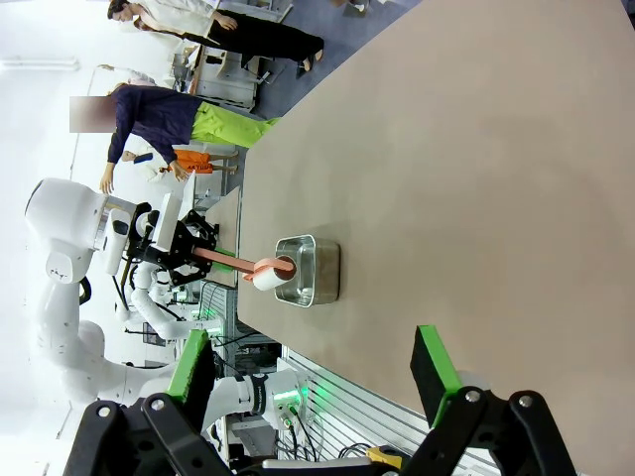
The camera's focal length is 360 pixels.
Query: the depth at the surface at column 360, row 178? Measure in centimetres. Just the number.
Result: 59.0
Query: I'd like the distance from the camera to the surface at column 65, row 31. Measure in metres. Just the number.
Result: 3.315
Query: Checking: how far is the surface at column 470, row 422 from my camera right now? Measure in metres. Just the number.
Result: 0.083
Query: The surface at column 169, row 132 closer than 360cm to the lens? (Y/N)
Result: Y
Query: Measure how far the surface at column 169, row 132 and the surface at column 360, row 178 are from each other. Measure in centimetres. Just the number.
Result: 185.9
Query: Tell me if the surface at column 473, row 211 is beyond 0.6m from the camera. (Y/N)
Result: N
